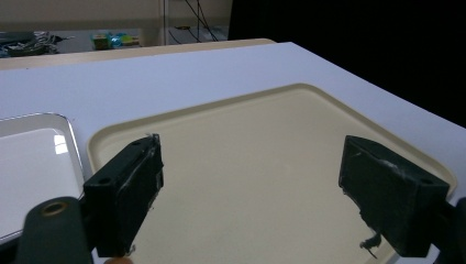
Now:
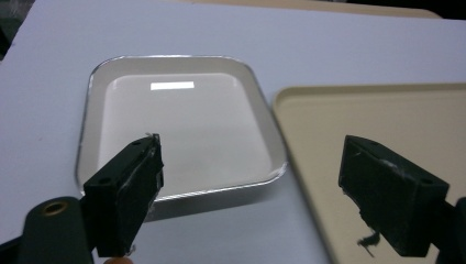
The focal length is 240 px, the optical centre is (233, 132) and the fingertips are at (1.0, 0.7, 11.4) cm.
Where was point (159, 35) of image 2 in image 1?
out of view
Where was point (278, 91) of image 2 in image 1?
[96, 132]
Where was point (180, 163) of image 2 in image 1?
out of view
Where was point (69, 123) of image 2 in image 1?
out of view
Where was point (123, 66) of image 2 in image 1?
out of view
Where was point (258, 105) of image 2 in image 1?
[73, 149]
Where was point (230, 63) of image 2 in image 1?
[47, 117]
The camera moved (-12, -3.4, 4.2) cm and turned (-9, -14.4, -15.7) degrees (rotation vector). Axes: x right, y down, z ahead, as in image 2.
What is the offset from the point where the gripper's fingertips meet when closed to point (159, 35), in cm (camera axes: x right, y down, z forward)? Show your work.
Match in image 1: out of view, so can't triangulate
Depth by eye ≈ 29.2 cm
Right of the camera = (x - centre x) × depth / focal length = (159 - 233) × 29.2 / 240 = -9.0 cm
Down from the camera = (y - centre y) × depth / focal length = (35 - 132) × 29.2 / 240 = -11.8 cm
Offset = (right, down, depth) - fingertips = (-9.0, -11.8, 29.2) - (1.0, 0.7, 11.4) = (-10.0, -12.5, 17.8) cm
Would the fingertips close on that exact spot? no
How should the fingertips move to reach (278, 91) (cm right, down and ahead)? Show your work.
Match in image 1: (96, 132)
Lens distortion: small
Without the rotation = (96, 132) rotated by (9, 14.4, 15.7) degrees = (174, 70)
Disparity in x = 174 - 278 = -104 px
Pixels from centre = 174 - 233 = -59 px
Depth = (focal length × move right - pixels from centre × move ahead) / disparity = (240 × (-12) - (-59) × 4.2) / (-104) = (-2880 - (-247.8)) / (-104) = -2632.2 / (-104) = 25.3 cm
Right of the camera = (x - centre x) × depth / focal length = (278 - 233) × 25.3 / 240 = 4.7 cm
Down from the camera = (y - centre y) × depth / focal length = (91 - 132) × 25.3 / 240 = -4.3 cm
Offset = (right, down, depth) - fingertips = (4.7, -4.3, 25.3) - (1.0, 0.7, 11.4) = (3.7, -5.0, 13.9) cm
Would the fingertips close on that exact spot? no
